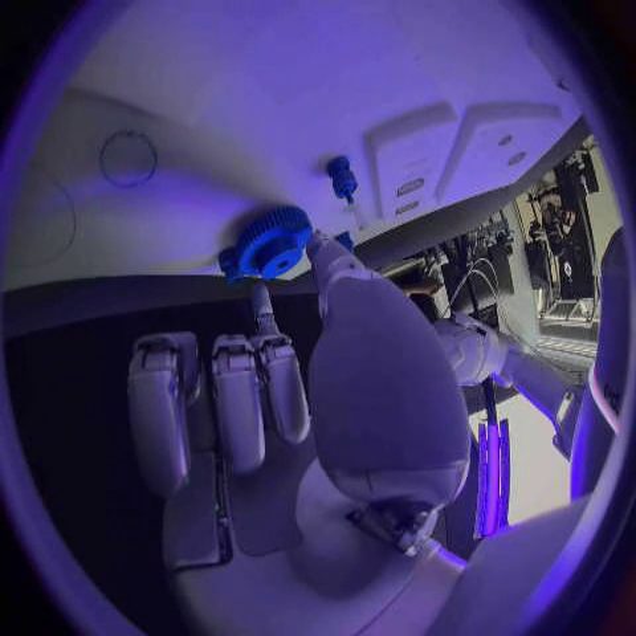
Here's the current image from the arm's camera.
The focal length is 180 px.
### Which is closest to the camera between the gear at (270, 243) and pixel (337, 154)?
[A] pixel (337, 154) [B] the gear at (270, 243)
A

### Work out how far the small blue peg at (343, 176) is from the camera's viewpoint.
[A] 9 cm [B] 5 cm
A

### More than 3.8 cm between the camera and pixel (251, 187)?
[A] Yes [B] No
A

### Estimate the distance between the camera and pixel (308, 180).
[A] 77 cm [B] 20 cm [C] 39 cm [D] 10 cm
D

